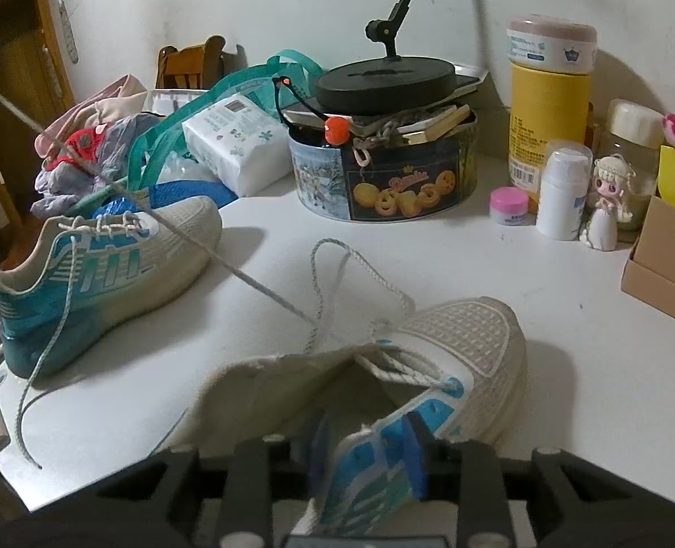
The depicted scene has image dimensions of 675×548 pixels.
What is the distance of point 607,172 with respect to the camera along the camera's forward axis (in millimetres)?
326

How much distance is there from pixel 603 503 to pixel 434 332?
0.178 metres

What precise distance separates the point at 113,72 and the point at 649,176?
6.995ft

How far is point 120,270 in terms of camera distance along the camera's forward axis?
0.356 meters

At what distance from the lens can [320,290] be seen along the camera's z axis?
0.374 m

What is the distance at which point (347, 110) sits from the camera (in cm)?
42.1

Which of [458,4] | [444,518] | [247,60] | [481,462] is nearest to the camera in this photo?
[481,462]

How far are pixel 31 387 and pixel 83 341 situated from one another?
8.2 centimetres

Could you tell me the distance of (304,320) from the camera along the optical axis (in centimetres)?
34.6

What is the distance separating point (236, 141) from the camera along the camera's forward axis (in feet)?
1.738

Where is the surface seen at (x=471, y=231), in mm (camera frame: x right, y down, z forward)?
(136, -45, 417)

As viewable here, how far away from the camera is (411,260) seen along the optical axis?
1.280 ft

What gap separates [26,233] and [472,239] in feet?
11.223

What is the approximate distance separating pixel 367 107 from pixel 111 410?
370mm

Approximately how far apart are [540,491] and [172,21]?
1368 mm

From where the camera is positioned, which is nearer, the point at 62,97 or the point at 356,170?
the point at 356,170

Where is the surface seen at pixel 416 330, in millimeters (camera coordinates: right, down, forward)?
(45, 32, 236)

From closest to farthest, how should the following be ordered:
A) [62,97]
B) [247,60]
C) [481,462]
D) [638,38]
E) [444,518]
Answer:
[481,462] < [444,518] < [638,38] < [247,60] < [62,97]

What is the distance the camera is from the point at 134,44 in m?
1.325

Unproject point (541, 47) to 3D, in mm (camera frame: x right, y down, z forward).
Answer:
(184, -219, 320)

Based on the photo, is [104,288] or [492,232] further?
[492,232]

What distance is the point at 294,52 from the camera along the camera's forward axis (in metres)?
0.677

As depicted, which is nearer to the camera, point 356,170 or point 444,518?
point 444,518
